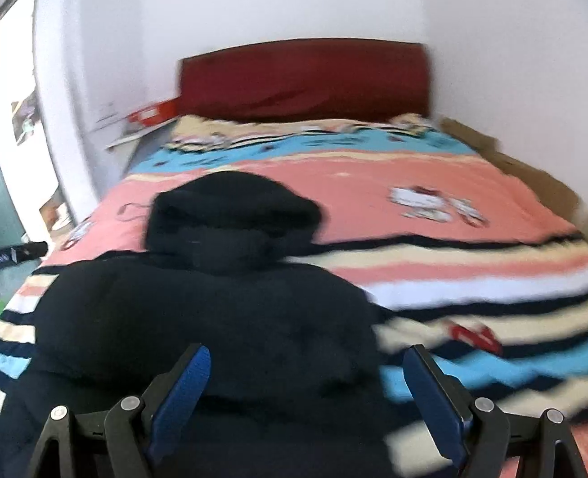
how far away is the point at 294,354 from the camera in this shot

Depth: 27.7 centimetres.

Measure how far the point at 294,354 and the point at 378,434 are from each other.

Somewhere around 12.3 centimetres.

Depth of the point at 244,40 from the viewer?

134.6 centimetres.

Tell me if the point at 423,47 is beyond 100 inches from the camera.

no

